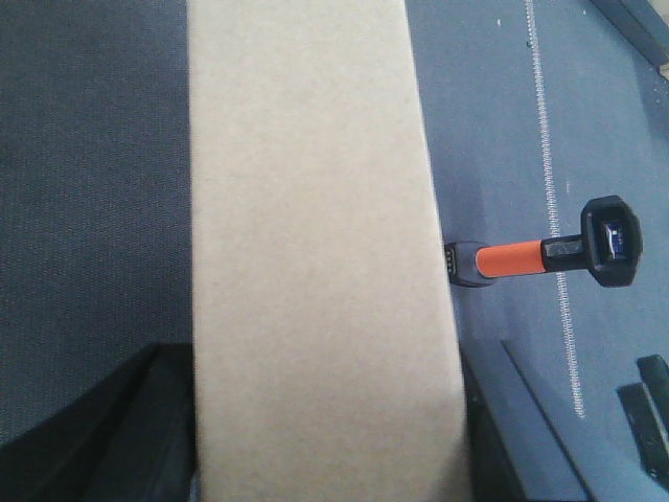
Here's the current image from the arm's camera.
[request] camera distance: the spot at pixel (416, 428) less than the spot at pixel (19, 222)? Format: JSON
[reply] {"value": true}
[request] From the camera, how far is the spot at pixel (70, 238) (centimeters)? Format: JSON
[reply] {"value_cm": 23.7}
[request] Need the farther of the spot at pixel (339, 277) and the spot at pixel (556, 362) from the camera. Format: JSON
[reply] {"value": "spot at pixel (556, 362)"}
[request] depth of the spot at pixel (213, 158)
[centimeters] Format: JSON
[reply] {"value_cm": 8.8}
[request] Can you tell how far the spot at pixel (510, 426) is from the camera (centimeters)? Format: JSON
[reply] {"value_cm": 7.0}
